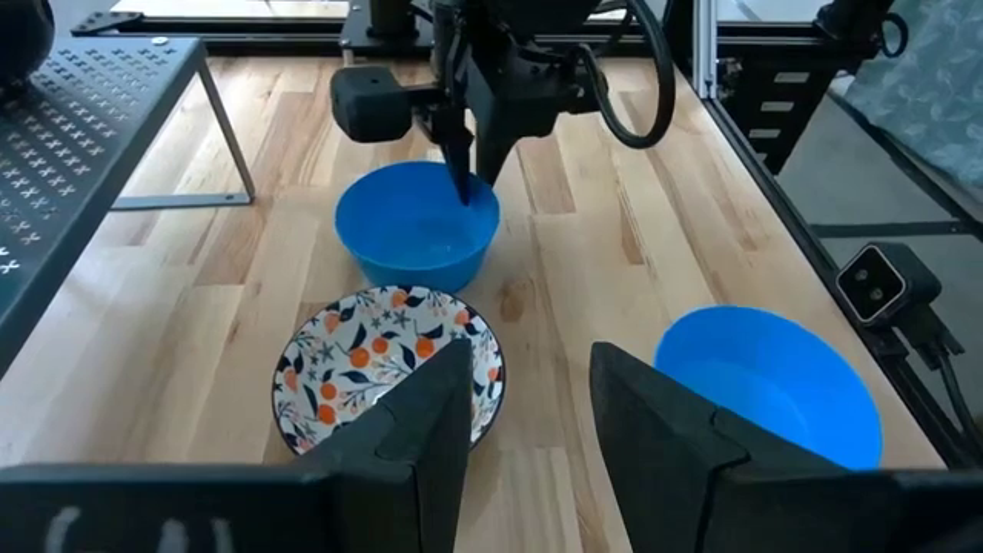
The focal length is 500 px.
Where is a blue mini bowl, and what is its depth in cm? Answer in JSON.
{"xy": [418, 229], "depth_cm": 41.3}
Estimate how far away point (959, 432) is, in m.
0.308
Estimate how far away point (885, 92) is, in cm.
233.2
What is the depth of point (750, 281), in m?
0.393
